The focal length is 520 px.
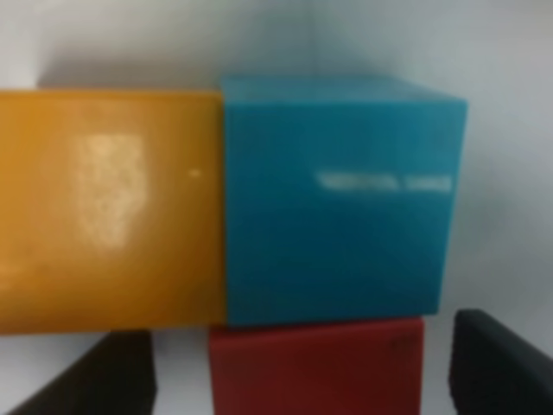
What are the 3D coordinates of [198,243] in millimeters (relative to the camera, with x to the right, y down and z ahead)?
(-14, 6, 94)

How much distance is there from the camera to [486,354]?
0.10 metres

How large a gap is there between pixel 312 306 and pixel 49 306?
0.05 metres

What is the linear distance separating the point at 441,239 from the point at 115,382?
0.212 feet

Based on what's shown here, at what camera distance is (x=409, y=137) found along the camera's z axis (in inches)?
3.59

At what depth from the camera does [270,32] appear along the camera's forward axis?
0.11m

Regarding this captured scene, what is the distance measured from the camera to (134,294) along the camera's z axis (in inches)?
3.74

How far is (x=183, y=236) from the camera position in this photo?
0.09 metres

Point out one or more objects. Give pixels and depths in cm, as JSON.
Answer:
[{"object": "red cube", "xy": [314, 367], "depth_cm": 10.2}, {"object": "orange cube", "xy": [103, 207], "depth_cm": 9.0}]

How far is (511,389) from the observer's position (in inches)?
3.56

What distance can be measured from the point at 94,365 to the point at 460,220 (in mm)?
87

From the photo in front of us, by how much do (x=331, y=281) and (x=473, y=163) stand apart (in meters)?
0.05

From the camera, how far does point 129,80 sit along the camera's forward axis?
0.372ft

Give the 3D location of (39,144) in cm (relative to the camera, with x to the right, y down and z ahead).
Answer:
(-3.9, -1.0, 8.6)

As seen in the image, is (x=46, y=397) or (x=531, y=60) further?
(x=531, y=60)

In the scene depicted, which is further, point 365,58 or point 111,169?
point 365,58

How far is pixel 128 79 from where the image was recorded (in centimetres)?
11.3

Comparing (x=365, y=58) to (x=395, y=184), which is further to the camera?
(x=365, y=58)
